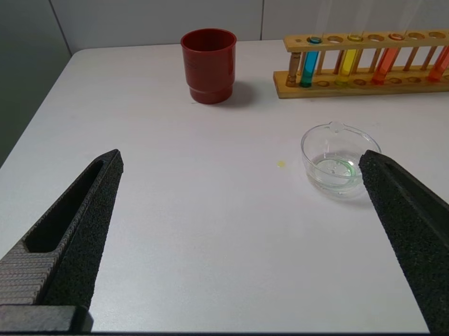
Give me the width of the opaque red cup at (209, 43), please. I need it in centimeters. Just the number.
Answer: 7.3
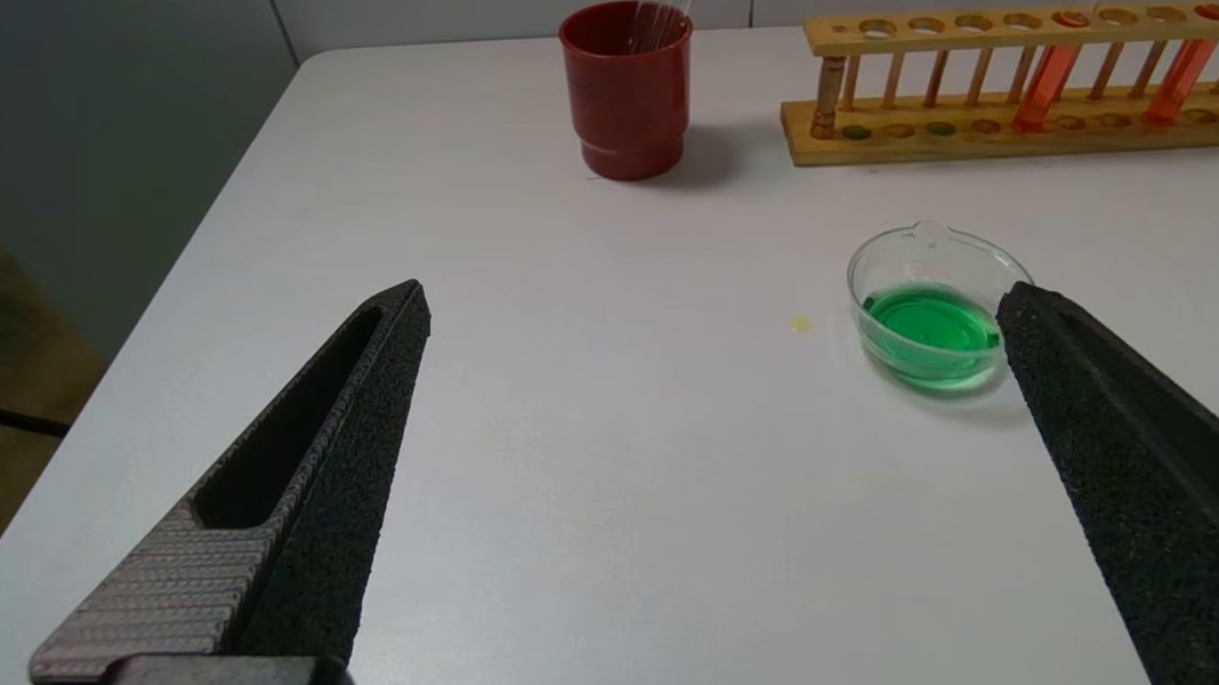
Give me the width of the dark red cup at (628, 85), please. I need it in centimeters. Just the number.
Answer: 7.3
